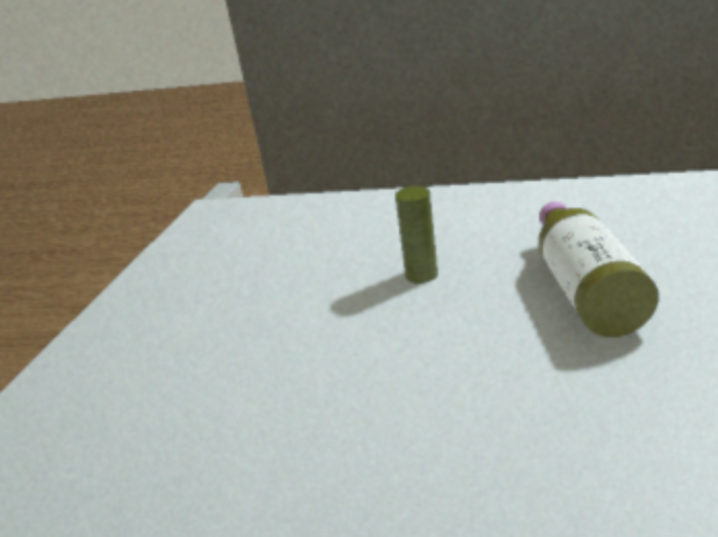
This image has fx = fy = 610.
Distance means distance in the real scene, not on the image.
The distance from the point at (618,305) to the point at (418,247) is 7.2 inches.
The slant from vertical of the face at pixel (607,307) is 0 deg.
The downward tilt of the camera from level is 29 deg.
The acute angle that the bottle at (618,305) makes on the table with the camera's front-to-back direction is 3 deg.
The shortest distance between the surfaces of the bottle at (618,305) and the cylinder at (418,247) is 3.7 inches.
